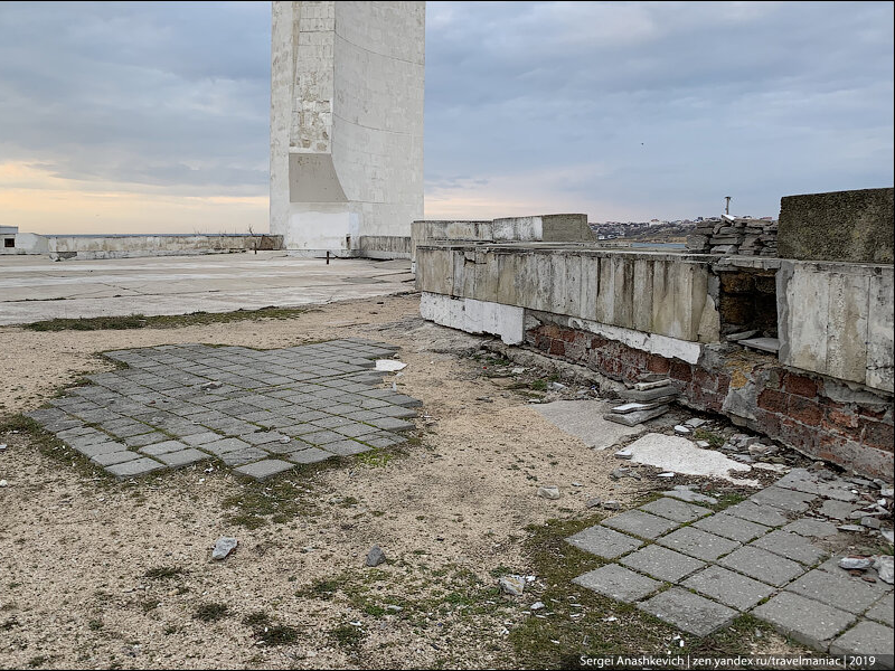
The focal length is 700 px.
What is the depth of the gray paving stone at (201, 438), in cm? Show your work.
Edge pixels: (180, 439), (222, 436)
Real size: about 25.4 cm
Apparent size = sqrt((222 - 180)^2 + (439 - 436)^2) = 42 px
Distance from the camera = focal length * real size / apparent size = 700 * 25.4 / 42 = 423.3 cm
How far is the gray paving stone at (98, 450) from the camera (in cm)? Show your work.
Edge pixels: (82, 453), (123, 444)
Real size: about 24.4 cm
Apparent size = sqrt((123 - 82)^2 + (453 - 444)^2) = 42 px
Distance from the camera = focal length * real size / apparent size = 700 * 24.4 / 42 = 406.7 cm
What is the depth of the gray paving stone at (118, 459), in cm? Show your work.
Edge pixels: (94, 462), (137, 453)
Real size: about 24.1 cm
Apparent size = sqrt((137 - 94)^2 + (462 - 453)^2) = 44 px
Distance from the camera = focal length * real size / apparent size = 700 * 24.1 / 44 = 383.4 cm
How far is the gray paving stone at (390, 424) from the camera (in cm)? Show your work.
Edge pixels: (366, 422), (414, 425)
Real size: about 31.4 cm
Apparent size = sqrt((414 - 366)^2 + (425 - 422)^2) = 48 px
Distance from the camera = focal length * real size / apparent size = 700 * 31.4 / 48 = 457.9 cm
